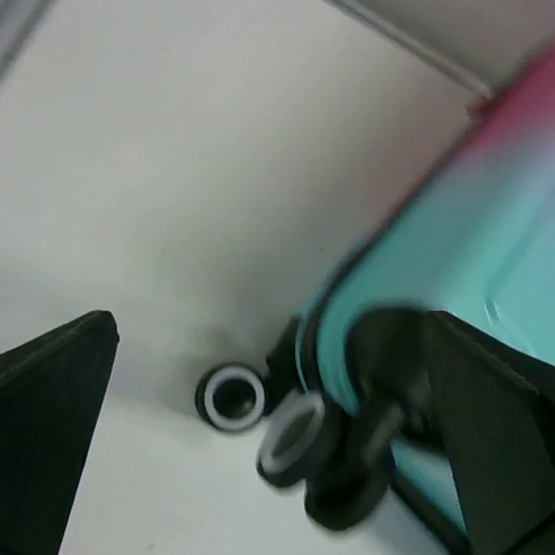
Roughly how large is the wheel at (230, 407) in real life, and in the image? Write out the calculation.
Actual size ~ 5.1 cm
Endpoints: (230, 362), (230, 432)
Size in pixels = 432 - 362 = 70 px
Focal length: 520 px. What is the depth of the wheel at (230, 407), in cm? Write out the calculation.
Depth = focal length * actual size / size in pixels = 520 * 5.1 / 70 = 37.9 cm
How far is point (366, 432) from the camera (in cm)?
23.0
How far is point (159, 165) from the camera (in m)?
0.44
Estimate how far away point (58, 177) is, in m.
0.41
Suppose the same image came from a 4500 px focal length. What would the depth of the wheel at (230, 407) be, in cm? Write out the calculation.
Depth = focal length * actual size / size in pixels = 4500 * 5.1 / 70 = 327.9 cm
